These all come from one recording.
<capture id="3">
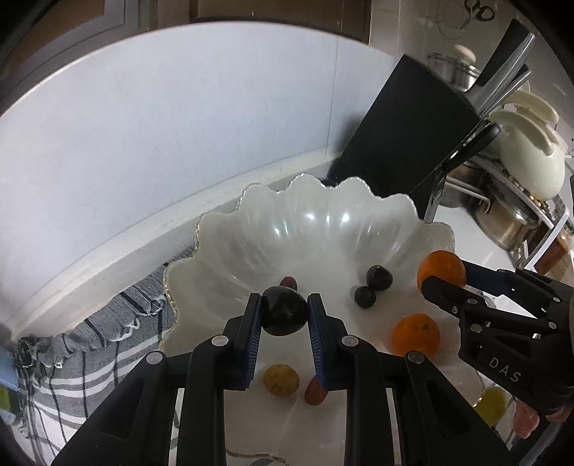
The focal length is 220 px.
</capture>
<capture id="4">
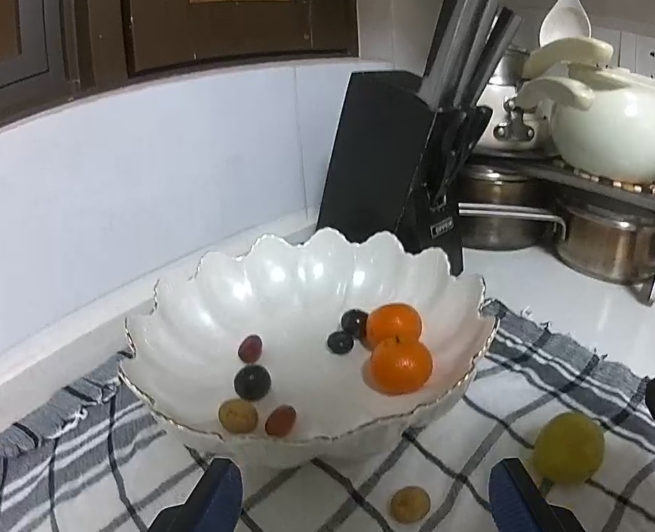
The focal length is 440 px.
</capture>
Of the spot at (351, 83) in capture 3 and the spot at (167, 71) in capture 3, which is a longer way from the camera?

the spot at (351, 83) in capture 3

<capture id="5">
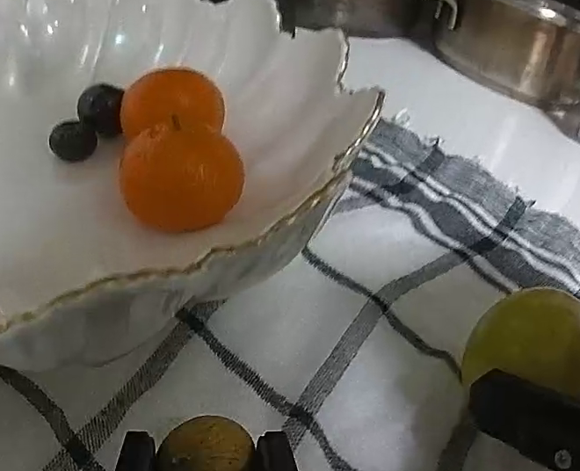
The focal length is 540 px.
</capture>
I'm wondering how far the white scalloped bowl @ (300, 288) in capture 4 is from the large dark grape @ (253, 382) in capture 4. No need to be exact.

around 142 millimetres

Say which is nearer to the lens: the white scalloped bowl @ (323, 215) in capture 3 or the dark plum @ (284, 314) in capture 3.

the dark plum

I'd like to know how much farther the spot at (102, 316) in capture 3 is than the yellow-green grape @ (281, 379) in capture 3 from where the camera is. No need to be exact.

around 36 millimetres

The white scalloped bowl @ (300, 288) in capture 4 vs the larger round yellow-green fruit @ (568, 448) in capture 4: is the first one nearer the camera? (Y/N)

N

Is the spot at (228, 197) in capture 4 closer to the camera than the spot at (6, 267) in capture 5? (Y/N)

N

